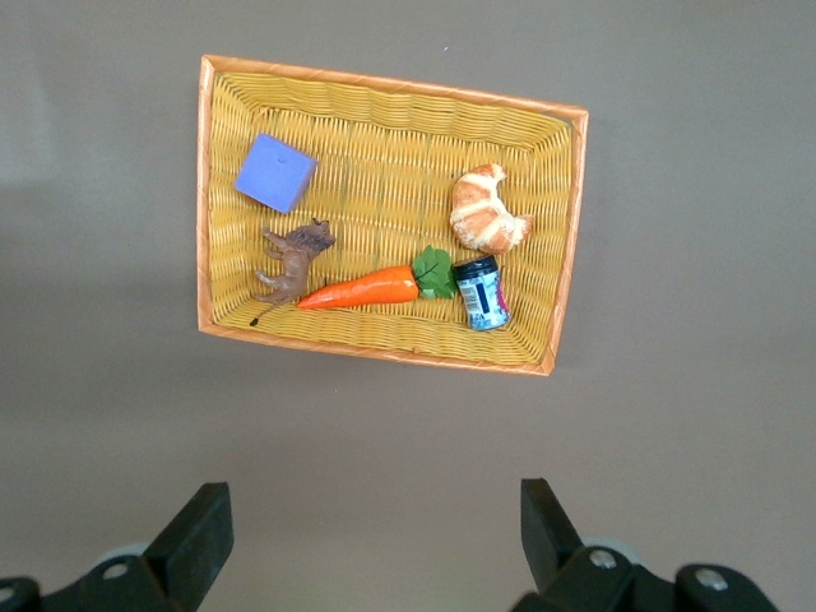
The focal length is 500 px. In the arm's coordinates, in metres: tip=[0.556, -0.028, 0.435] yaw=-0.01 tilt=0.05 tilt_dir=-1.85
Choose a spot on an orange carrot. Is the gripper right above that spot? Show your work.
Orange carrot: pixel (389, 286)
Spot straight below the gripper: (402, 300)
Gap right in the picture ≈ -0.015 m
Gap up in the picture ≈ 0.017 m
Picture right, in the arm's axes = (cos(yaw), sin(yaw)) = (cos(-0.01), sin(-0.01)) = (1.000, -0.010)
Picture up, in the arm's axes = (-sin(yaw), cos(yaw)) = (0.010, 1.000)
Move = gap right × picture right + gap up × picture up = -0.015 × (1.000, -0.010) + 0.017 × (0.010, 1.000) = (-0.015, 0.017) m
New position = tip + move = (0.556, -0.028) + (-0.015, 0.017) = (0.541, -0.011) m
Length of the move = √((-0.015)² + 0.017²) = 0.023 m
Lined up (within 0.02 m)? 0.023 ≥ 0.02, so no
